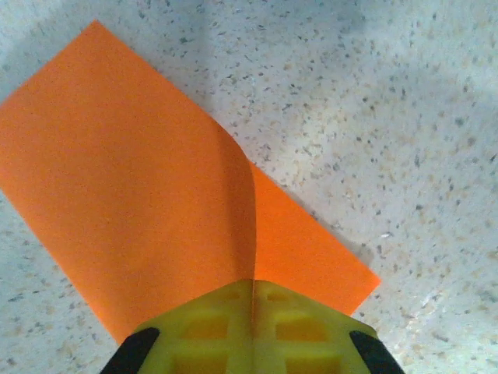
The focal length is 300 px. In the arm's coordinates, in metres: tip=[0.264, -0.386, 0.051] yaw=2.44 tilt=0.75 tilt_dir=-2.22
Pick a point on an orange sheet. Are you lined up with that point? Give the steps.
Orange sheet: pixel (142, 198)
Going straight down, the gripper lands at: (257, 290)
Error right in the picture ≈ -0.053 m
Error up in the picture ≈ 0.040 m
Picture right, in the arm's axes = (cos(yaw), sin(yaw)) = (cos(2.44), sin(2.44)) = (-0.764, 0.645)
Picture up, in the arm's axes = (-sin(yaw), cos(yaw)) = (-0.645, -0.764)
Move = error right · picture right + error up · picture up = -0.053 · (-0.764, 0.645) + 0.040 · (-0.645, -0.764) = (0.015, -0.065) m
Goal = tip + move = (0.264, -0.386) + (0.015, -0.065) = (0.279, -0.451) m
Distance to move = √(0.015² + (-0.065)²) = 0.067 m
Lined up (within 0.02 m)? 0.067 ≥ 0.02, so no
